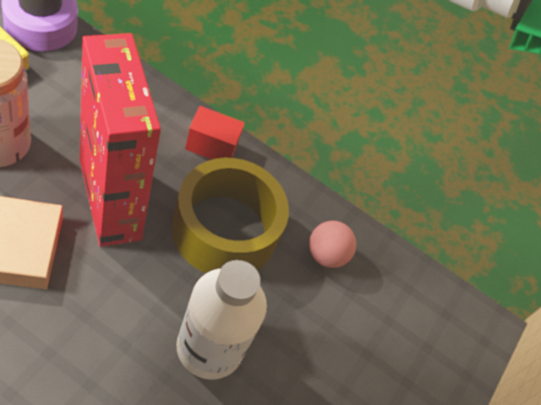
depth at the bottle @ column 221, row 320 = 53.1 centimeters
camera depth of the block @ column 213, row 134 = 70.4 centimeters
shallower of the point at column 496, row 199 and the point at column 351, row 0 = The point at column 496, row 199
